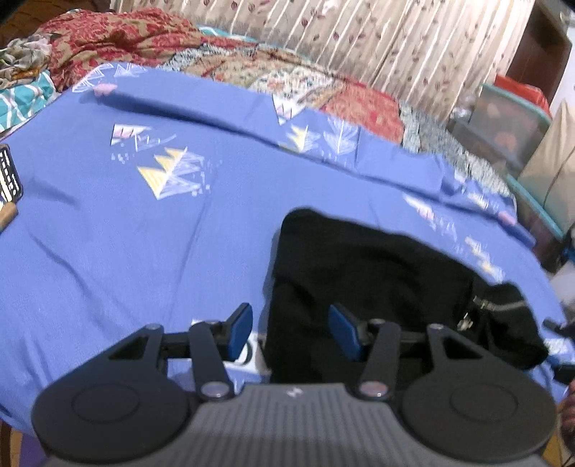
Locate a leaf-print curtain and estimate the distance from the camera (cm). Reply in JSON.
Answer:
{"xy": [395, 43], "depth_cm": 104.0}

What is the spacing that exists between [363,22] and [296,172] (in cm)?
118.6

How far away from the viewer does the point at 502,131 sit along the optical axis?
3.104 ft

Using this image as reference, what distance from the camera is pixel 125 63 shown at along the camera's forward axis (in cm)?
49.7

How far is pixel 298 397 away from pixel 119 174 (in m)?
0.344

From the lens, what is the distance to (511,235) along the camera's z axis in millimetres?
670

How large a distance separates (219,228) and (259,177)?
0.146 metres

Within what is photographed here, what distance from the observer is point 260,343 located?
204 millimetres

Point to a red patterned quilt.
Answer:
[107, 39]

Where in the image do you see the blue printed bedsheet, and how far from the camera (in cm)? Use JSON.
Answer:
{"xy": [143, 251], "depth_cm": 22.3}

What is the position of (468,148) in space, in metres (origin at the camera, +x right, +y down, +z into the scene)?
(0.925, -0.525, 1.133)

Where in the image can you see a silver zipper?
(498, 308)

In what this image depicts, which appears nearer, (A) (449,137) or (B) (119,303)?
(B) (119,303)

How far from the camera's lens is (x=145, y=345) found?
7.9 cm

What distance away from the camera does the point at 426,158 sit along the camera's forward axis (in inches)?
25.16

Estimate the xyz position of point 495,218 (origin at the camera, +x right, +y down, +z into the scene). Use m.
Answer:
(0.635, -0.091, 0.669)

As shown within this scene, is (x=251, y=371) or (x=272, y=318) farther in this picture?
(x=272, y=318)

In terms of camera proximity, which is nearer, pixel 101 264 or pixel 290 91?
pixel 101 264

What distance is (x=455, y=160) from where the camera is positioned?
780mm

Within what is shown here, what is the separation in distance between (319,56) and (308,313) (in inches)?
54.93

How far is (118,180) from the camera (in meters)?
0.274
